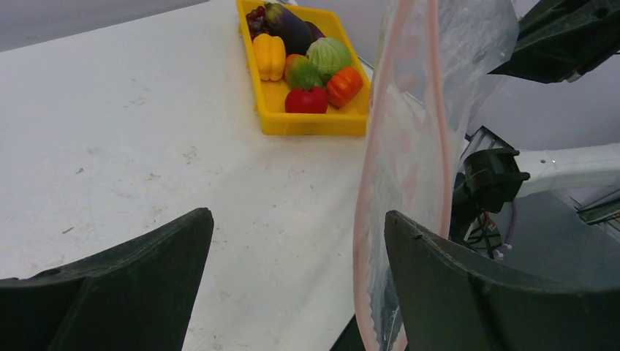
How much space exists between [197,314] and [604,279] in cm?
75.6

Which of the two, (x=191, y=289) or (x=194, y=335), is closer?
(x=191, y=289)

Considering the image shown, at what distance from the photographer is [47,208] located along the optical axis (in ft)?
1.325

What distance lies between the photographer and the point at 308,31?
0.685 metres

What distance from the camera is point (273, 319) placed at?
40.5 cm

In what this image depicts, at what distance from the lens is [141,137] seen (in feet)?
1.645

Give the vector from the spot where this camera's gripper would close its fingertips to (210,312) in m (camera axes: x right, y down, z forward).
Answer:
(-0.115, 0.148, 0.241)

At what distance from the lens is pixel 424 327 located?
0.319 feet

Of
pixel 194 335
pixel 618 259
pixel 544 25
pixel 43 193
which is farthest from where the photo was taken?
pixel 618 259

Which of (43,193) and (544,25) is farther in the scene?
(43,193)

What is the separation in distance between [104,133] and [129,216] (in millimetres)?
154

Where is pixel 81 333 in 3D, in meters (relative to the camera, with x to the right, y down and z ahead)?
(-0.047, 0.032, 0.065)

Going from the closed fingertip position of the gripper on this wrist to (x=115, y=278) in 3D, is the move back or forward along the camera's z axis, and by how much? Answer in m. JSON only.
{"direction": "back", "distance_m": 0.074}

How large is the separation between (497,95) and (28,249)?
0.892 metres

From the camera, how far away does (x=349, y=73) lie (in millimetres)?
625

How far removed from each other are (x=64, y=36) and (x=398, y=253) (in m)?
0.747

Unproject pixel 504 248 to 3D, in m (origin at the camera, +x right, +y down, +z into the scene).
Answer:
(0.364, 0.127, 0.581)

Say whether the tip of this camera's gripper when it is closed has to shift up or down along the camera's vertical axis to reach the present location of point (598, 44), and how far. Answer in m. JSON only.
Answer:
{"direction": "up", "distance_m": 0.124}

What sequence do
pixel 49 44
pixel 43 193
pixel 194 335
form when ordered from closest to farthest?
pixel 194 335 → pixel 43 193 → pixel 49 44

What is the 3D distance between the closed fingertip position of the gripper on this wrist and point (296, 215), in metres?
0.355

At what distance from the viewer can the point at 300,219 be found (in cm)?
50.0

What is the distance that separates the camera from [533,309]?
0.050 metres

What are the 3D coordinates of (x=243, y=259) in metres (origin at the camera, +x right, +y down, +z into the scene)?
(-0.090, 0.111, 0.439)

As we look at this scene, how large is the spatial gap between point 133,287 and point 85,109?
1.773 ft

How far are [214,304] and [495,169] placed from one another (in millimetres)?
449

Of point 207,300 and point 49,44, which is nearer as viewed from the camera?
point 207,300

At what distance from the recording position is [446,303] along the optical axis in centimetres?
8.2
